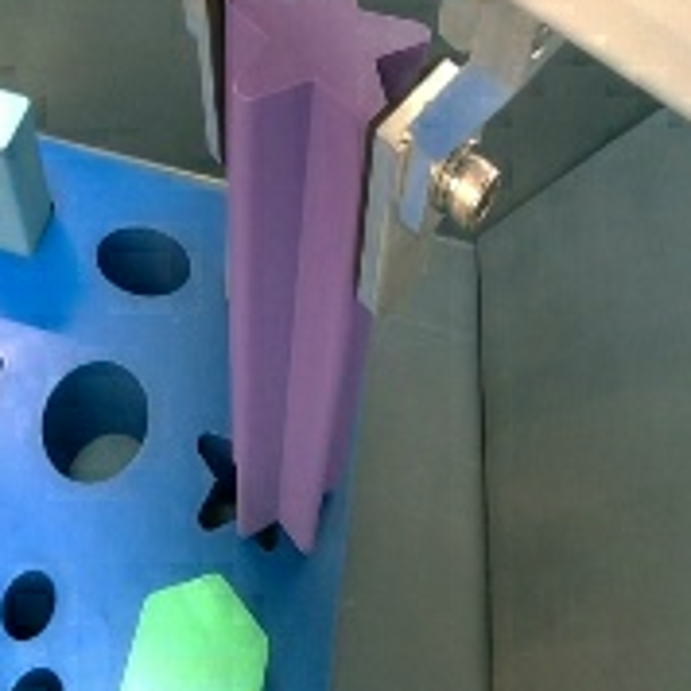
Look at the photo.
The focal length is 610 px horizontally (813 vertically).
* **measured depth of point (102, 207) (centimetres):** 29
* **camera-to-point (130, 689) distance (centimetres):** 16
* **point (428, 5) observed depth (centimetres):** 32
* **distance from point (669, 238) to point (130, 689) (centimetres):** 28
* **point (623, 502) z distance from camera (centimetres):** 27
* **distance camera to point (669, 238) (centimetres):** 30
